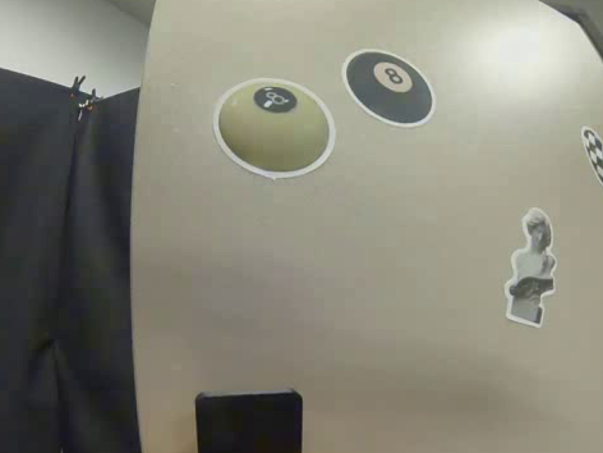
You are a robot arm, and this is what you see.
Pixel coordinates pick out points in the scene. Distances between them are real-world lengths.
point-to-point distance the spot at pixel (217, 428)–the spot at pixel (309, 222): 3.6 inches.
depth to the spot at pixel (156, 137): 5.9 inches.
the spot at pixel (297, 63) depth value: 7.0 inches.
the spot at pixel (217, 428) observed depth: 4.0 inches.
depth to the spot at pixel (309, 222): 6.3 inches.
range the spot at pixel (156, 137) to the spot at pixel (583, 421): 10.7 inches.
